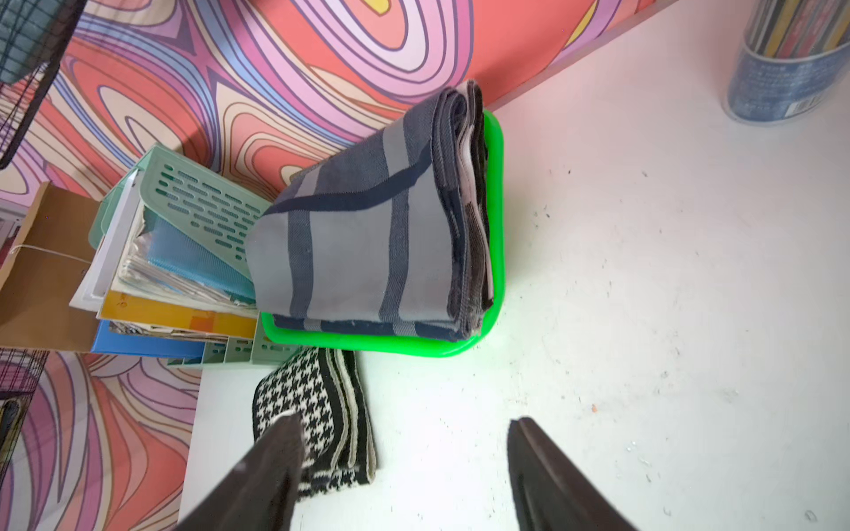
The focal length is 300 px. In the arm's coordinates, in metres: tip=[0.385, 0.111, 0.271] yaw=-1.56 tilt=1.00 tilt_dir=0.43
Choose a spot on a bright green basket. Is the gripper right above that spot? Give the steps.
Bright green basket: at (382, 344)
Where the gripper would land: (555, 416)
Error right in the image: about -0.146 m
Error up in the image: about 0.066 m
Image right, in the arm's axes = (cos(yaw), sin(yaw)) = (cos(-1.56), sin(-1.56)) = (0.011, -1.000)
Image up, in the arm's axes = (-sin(yaw), cos(yaw)) = (1.000, 0.011)
Move = error right * image right + error up * image up = -0.146 * (0.011, -1.000) + 0.066 * (1.000, 0.011) = (0.064, 0.147) m
New position = tip + move = (0.385, 0.111) + (0.064, 0.147) = (0.449, 0.258) m
Length of the move = sqrt(0.064^2 + 0.147^2) = 0.160 m
Lined up (within 0.02 m)? 0.160 >= 0.02, so no
